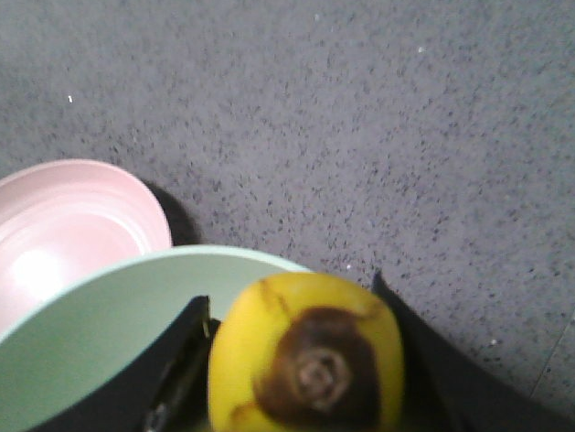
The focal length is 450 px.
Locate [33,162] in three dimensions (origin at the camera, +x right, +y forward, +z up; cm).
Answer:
(-20.2, 35.9, 4.3)

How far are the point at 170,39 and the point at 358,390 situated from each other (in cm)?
39.1

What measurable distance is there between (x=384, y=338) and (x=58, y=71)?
0.43m

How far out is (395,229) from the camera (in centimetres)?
26.5

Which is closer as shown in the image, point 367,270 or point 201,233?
point 367,270

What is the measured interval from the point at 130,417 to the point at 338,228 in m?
0.22

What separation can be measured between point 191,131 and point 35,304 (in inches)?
6.17

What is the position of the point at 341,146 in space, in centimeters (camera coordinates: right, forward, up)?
(3.6, 30.2, 4.6)

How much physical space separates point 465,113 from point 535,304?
12.8 cm

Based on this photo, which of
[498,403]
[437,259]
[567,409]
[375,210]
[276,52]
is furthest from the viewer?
[276,52]

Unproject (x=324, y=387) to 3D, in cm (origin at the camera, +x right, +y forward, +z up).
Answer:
(0.6, 6.9, -2.6)

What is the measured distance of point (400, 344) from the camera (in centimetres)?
8.5

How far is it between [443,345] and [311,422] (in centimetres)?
2.8

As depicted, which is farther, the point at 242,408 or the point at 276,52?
the point at 276,52

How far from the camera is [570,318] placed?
224 mm

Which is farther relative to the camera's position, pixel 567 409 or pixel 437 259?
pixel 437 259

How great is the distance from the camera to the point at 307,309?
7.7cm

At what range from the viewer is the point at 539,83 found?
291mm

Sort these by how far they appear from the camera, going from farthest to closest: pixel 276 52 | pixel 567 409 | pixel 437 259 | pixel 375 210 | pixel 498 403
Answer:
pixel 276 52, pixel 375 210, pixel 437 259, pixel 567 409, pixel 498 403

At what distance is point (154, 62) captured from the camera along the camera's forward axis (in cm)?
38.5

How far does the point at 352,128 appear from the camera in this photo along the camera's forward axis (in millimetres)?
307

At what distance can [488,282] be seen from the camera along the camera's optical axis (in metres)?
0.24

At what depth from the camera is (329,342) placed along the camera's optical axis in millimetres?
73
